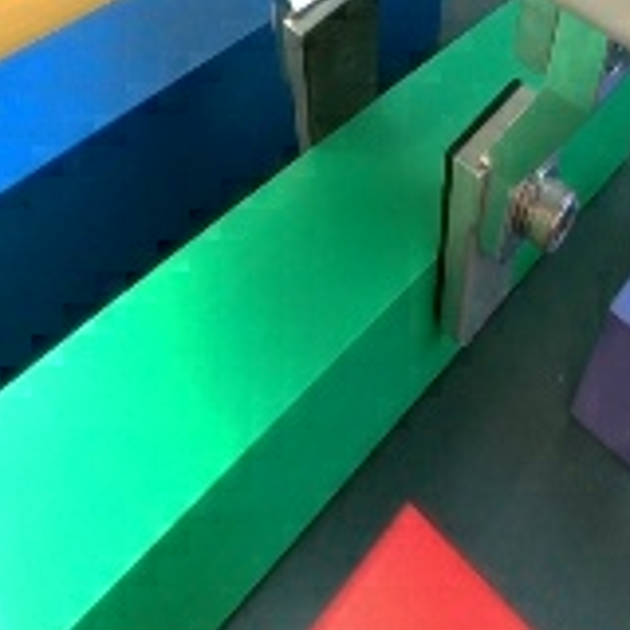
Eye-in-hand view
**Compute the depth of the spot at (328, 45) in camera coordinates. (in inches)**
5.8 inches

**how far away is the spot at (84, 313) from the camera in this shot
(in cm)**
17.1 centimetres

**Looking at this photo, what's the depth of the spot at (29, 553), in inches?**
4.1 inches

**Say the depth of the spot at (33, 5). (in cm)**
19.8 centimetres

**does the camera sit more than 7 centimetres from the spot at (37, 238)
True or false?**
true

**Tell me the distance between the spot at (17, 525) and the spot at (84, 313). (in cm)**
7.0 centimetres

